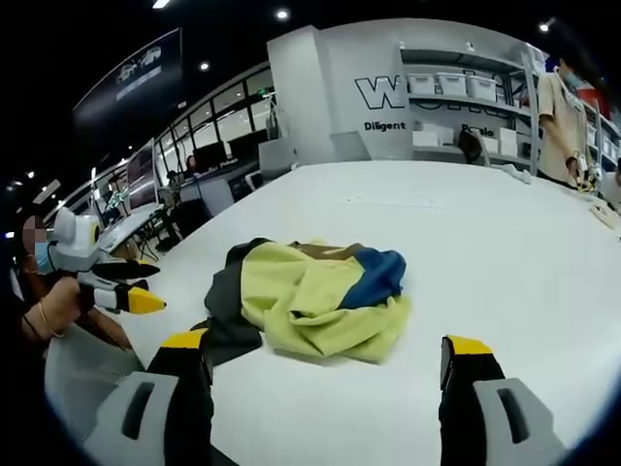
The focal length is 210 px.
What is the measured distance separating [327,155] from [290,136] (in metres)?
0.550

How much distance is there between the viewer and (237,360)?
0.666ft

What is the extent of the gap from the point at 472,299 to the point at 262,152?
2.439m

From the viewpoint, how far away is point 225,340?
223 mm

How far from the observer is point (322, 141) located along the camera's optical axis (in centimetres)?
231.3

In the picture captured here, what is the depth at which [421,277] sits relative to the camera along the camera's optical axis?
0.273m

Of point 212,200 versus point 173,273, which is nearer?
point 173,273

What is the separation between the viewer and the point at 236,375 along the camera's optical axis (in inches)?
7.29

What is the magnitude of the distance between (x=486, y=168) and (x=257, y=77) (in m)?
3.692

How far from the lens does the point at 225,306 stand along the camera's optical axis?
0.259m

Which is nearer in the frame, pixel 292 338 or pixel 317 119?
pixel 292 338

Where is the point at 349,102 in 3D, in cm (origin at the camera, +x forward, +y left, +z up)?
(216.8, -34.9, 181.3)

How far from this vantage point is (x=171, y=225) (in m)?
0.702

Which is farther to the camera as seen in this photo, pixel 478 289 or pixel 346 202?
pixel 346 202

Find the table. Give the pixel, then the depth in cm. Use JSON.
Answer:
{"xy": [484, 233], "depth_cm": 32.3}

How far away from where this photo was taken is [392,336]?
0.192m

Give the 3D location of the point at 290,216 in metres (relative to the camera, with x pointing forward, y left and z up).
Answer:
(0.541, 0.086, 0.073)

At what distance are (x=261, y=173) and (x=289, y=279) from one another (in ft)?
7.256
